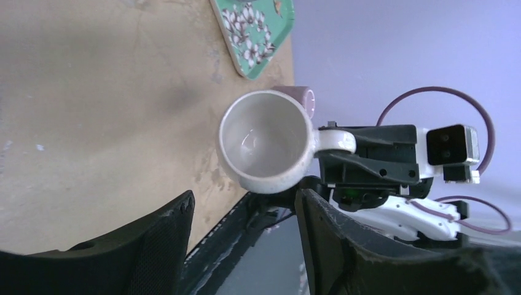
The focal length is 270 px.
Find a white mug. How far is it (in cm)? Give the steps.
Position in the image: (270, 142)
Endpoints: (253, 192), (304, 109)
Size in pixels = sqrt((304 - 253)^2 + (192 - 109)^2) = 97 px
Physical size: about 8.1 cm
Depth = focal length * physical size / size in pixels = 270 * 8.1 / 97 = 22.5 cm
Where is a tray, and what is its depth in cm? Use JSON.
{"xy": [255, 23], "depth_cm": 53.0}
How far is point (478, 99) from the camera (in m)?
0.61
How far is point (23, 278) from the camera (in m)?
0.04
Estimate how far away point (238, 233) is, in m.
0.53
